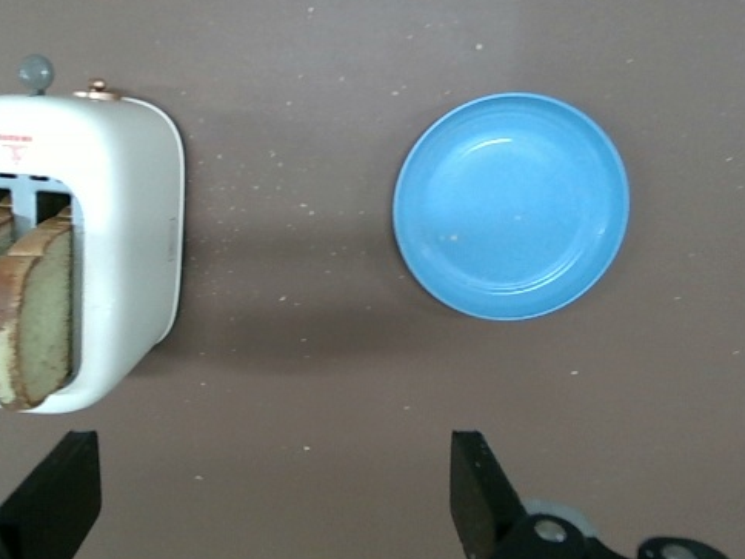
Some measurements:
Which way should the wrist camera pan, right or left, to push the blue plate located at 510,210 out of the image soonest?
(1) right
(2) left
(2) left
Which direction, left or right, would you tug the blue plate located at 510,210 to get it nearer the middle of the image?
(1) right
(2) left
(2) left
